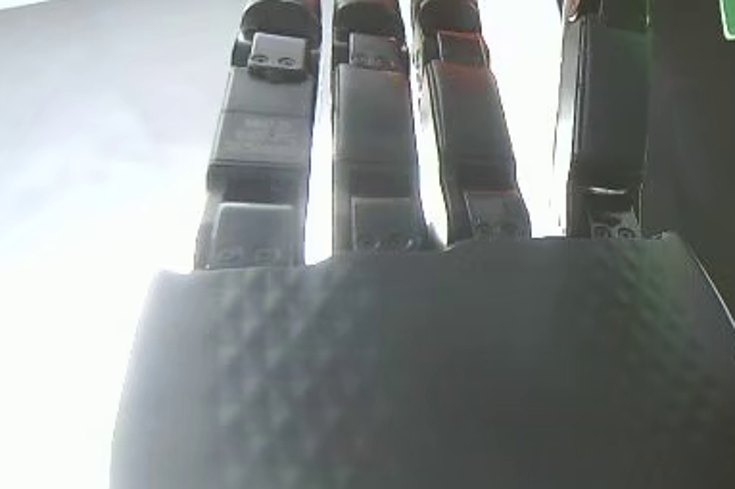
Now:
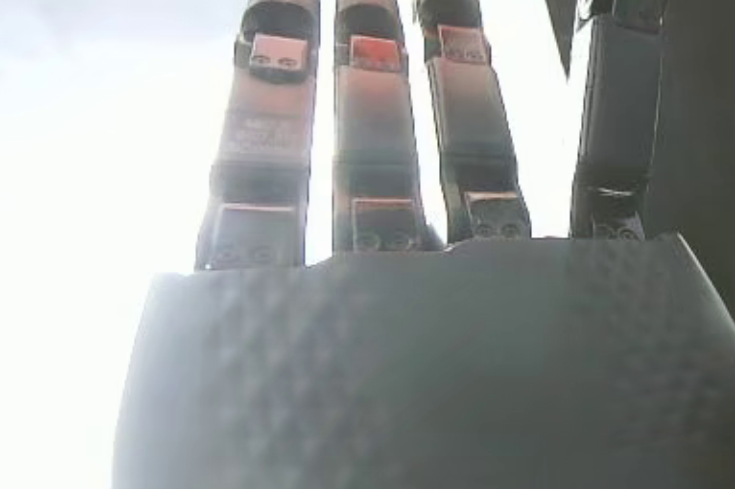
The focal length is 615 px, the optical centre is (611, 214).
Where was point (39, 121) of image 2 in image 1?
[132, 214]
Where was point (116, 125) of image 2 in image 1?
[197, 216]
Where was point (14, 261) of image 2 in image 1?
[102, 341]
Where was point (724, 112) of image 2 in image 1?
out of view
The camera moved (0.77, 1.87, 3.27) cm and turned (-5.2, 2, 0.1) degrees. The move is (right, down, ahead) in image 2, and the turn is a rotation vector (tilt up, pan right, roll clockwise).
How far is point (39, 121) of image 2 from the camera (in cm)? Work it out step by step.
Match in image 1: (132, 214)
Lens distortion: too large to triangulate
Estimated depth ≈ 31.4 cm
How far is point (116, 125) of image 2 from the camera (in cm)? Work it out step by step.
Match in image 1: (197, 216)
Lens distortion: too large to triangulate
Estimated depth ≈ 34.3 cm
